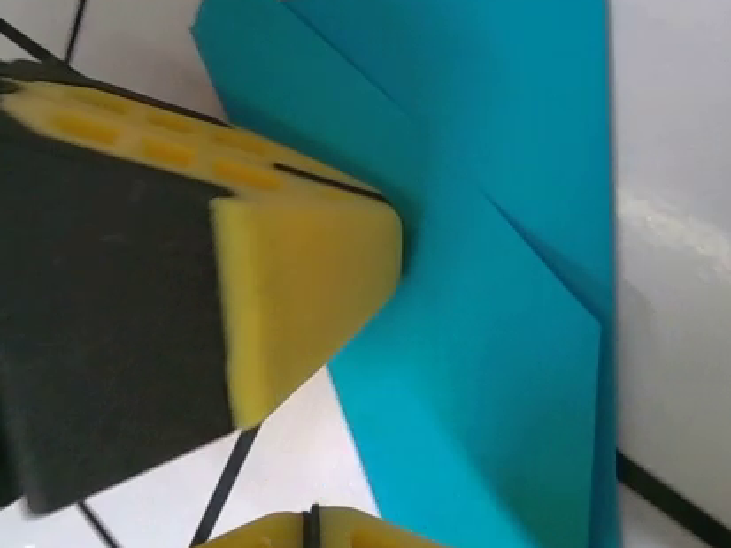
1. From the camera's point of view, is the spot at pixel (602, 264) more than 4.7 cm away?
yep
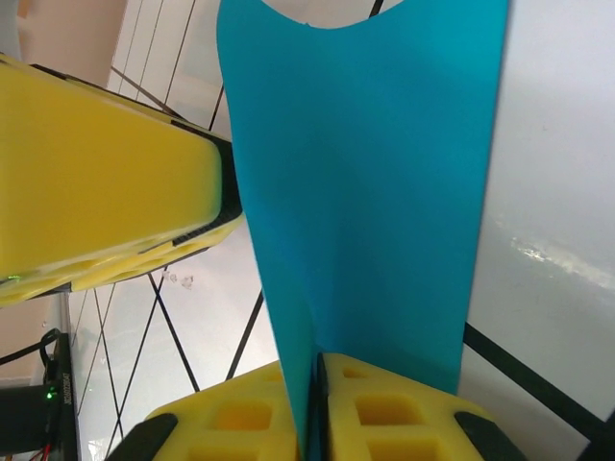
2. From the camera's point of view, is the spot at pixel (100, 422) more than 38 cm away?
nope
